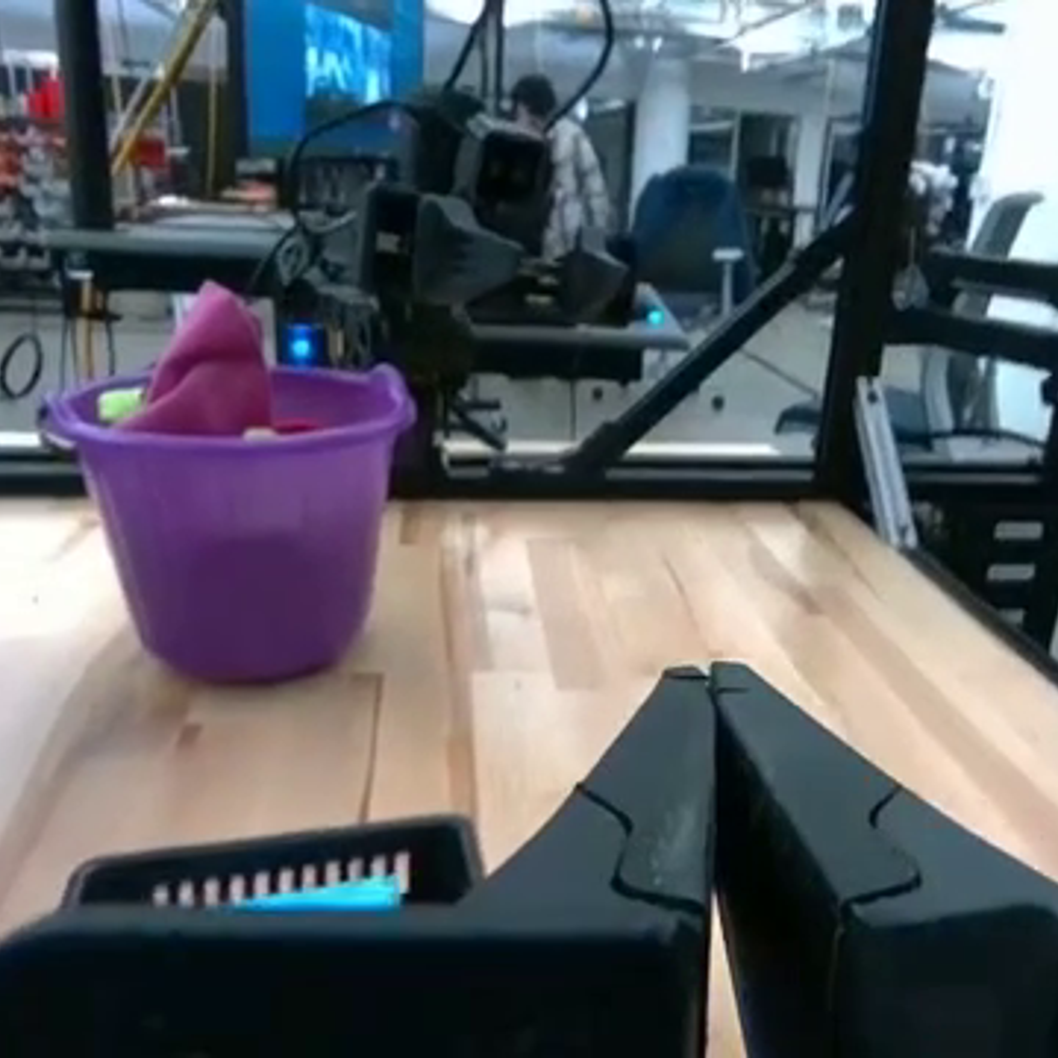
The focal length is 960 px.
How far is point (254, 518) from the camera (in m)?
0.42
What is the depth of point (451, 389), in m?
0.74
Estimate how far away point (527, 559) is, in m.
0.64
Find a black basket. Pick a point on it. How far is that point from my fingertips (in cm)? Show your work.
Where the fingertips would meet: pixel (707, 704), depth ≈ 11.0 cm
Black basket: pixel (195, 877), depth ≈ 27.2 cm
Forward = object depth - fingertip depth = 27.2 - 11.0 = 16.2 cm
Right of the fingertips ≈ -13.2 cm
Down from the fingertips ≈ 7.9 cm
Straight-line distance = √(forward² + right² + down²) = √(16.2² + (-13.2)² + 7.9²) = 22.3 cm
